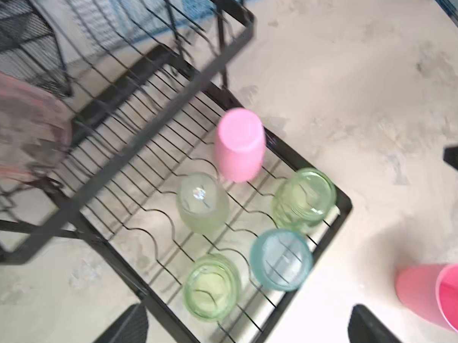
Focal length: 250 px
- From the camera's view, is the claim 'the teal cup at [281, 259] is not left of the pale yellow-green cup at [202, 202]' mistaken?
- no
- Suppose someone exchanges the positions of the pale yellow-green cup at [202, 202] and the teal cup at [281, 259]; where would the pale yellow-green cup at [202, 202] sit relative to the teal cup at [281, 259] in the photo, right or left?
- right
